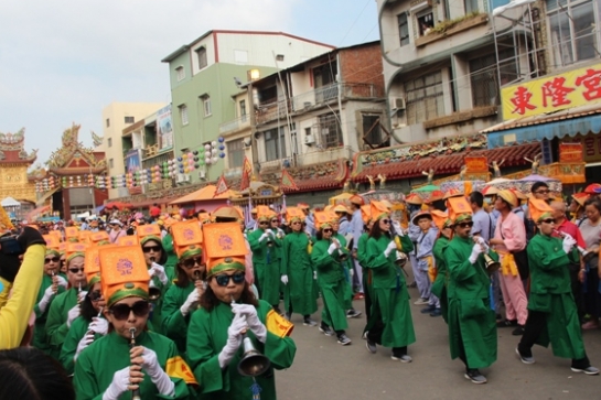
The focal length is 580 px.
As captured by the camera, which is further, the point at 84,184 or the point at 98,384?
the point at 84,184

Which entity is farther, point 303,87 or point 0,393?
point 303,87

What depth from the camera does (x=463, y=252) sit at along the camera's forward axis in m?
6.33

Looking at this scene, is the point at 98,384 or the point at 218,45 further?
the point at 218,45

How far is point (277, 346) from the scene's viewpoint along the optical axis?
3.60 meters

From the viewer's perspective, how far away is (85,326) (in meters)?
4.12

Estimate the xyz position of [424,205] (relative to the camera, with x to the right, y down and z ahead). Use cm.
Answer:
(235, 10, 1099)

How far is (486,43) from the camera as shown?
17998 millimetres

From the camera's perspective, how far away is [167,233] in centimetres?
1140

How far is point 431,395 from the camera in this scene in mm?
5946

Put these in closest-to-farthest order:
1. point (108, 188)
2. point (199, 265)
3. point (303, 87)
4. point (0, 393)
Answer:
point (0, 393) < point (199, 265) < point (303, 87) < point (108, 188)

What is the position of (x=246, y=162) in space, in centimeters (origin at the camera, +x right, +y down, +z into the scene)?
(-182, -126, 1928)

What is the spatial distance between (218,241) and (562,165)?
942 centimetres

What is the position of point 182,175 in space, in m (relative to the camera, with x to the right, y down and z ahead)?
(-7.34, -1.51, 35.61)

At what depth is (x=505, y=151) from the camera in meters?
15.5

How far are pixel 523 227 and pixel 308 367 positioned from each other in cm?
347

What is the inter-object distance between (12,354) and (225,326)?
2.24 meters

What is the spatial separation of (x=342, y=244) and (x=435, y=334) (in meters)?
1.92

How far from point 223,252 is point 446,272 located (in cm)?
370

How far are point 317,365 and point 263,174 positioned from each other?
68.4 ft

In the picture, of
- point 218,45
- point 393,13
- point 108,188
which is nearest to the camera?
point 393,13

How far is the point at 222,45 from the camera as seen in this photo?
33.4 metres

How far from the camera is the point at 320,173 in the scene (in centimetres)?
2353
